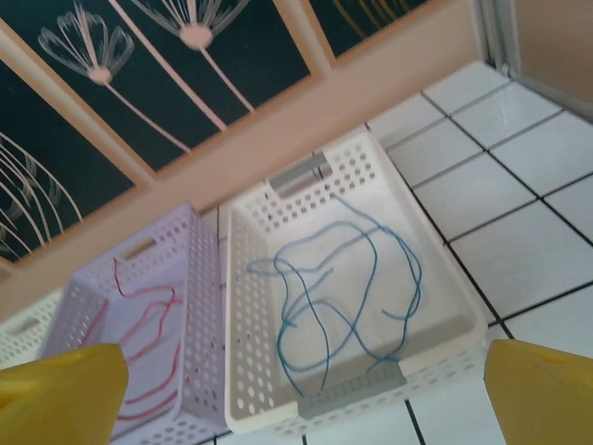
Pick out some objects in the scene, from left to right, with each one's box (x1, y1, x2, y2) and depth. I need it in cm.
white plastic basket: [0, 289, 62, 369]; 63.6 cm
white plastic basket: [41, 204, 226, 445]; 60.8 cm
white plastic basket: [225, 132, 486, 436]; 32.6 cm
blue string: [246, 194, 423, 397]; 43.2 cm

